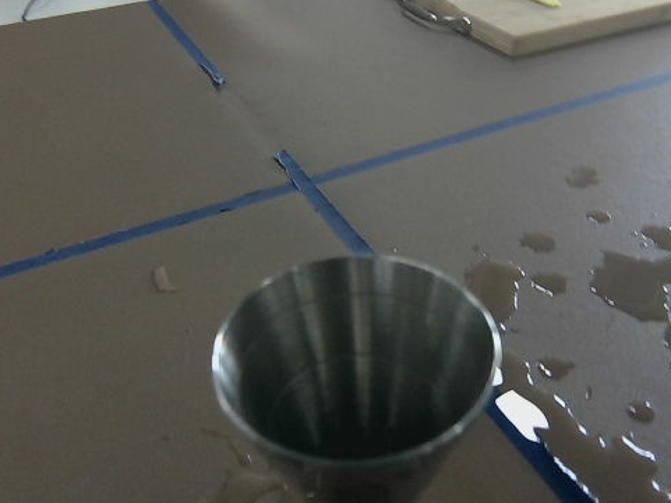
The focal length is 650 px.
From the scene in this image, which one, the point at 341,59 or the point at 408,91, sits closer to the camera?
the point at 408,91

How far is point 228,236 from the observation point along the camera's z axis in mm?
334

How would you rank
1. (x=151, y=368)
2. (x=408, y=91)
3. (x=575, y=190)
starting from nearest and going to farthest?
(x=151, y=368), (x=575, y=190), (x=408, y=91)

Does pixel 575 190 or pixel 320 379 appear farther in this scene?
pixel 575 190

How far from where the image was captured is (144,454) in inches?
9.27

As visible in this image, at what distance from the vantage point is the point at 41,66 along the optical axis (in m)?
0.530

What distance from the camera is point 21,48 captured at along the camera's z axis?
0.567 metres

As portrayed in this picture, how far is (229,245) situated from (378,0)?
387mm

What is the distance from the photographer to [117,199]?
36.8cm

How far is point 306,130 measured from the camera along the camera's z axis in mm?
419

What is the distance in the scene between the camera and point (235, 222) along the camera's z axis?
344 mm

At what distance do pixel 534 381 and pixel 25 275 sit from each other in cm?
24.0

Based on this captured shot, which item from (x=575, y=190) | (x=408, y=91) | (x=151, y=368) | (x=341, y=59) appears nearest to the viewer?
(x=151, y=368)

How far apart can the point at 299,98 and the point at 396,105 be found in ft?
0.230

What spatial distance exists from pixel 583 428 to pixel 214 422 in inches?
5.28

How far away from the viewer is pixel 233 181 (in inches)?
14.78

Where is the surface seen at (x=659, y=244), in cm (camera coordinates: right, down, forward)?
(15.6, -0.3, 30.7)

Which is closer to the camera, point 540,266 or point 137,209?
point 540,266

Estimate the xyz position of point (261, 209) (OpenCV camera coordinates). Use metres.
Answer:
(-0.040, -0.023, 0.351)

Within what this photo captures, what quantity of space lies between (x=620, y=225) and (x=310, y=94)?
0.236 meters

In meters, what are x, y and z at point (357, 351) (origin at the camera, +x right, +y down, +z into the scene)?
(0.006, 0.027, 0.178)

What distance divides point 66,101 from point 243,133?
15.0 cm

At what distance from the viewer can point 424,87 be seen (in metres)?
0.460
